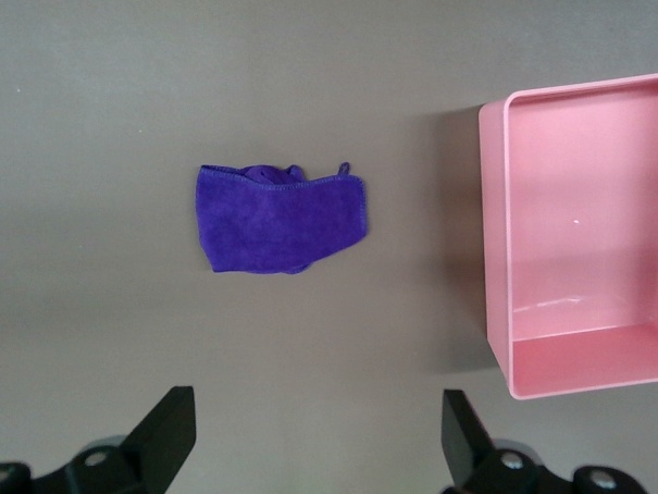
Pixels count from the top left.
**sideways offset the pink bin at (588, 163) vs gripper
A) 28.6 centimeters to the left B) 28.6 centimeters to the right**
B

**Looking down the gripper's axis, how far ahead of the tips is the pink bin?
A) 15.5 centimeters B) 7.3 centimeters C) 69.0 centimeters D) 32.7 centimeters**
D

**To aim the TCP right at the pink bin, is that up or down in the image?
A) up B) down**
A

